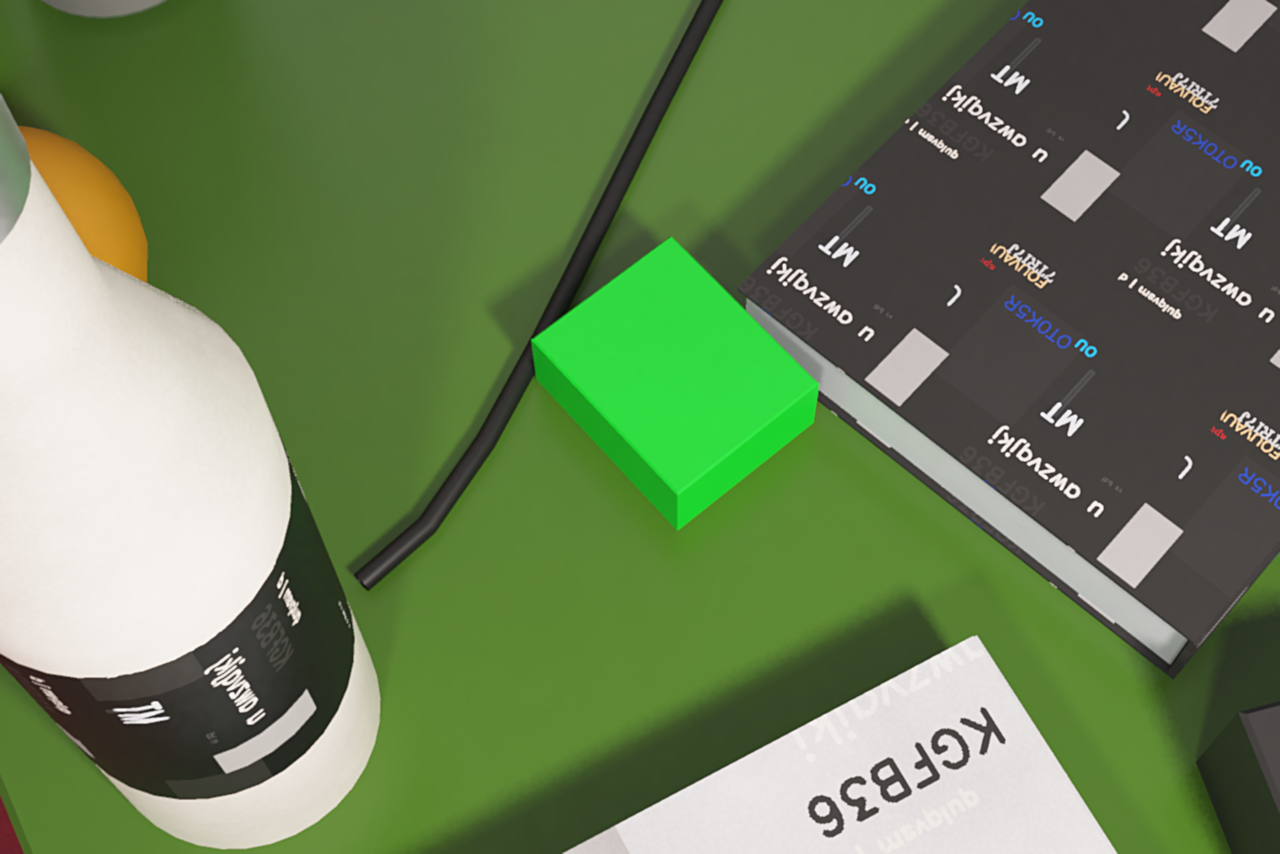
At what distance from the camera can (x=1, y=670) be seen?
0.44m

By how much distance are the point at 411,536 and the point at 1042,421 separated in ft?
0.47

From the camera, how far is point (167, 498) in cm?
29.3

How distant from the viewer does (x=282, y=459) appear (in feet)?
1.08

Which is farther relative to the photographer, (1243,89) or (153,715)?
(1243,89)

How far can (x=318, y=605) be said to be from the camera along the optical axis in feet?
1.19

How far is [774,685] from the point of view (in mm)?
439

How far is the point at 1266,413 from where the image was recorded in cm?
44.0

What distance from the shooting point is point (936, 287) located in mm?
455

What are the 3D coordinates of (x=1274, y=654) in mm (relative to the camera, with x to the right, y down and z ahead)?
(140, 50, 440)

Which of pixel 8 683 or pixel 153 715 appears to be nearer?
pixel 153 715

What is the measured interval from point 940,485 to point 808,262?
0.195 feet

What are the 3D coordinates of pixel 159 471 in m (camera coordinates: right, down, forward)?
(-0.070, 0.006, 0.290)

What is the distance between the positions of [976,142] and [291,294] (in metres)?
0.17

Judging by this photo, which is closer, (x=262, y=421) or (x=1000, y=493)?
(x=262, y=421)

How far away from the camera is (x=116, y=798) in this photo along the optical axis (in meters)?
0.43

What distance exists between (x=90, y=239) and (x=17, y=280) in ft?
0.64
